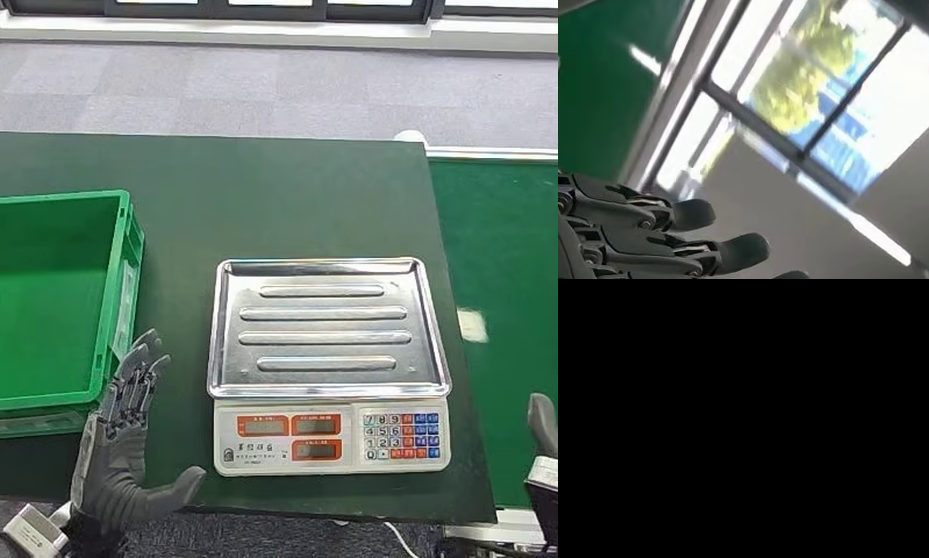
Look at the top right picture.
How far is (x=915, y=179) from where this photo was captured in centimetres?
252.9

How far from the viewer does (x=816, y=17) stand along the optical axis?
257.1 centimetres

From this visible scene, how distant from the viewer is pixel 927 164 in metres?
2.476

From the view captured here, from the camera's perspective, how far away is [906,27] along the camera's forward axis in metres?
2.379

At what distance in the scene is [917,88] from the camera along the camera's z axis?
2454mm

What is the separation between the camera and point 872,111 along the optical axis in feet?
8.498

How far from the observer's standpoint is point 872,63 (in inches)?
98.37

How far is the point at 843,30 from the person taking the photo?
252.8cm

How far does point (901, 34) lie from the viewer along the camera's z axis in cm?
240.0
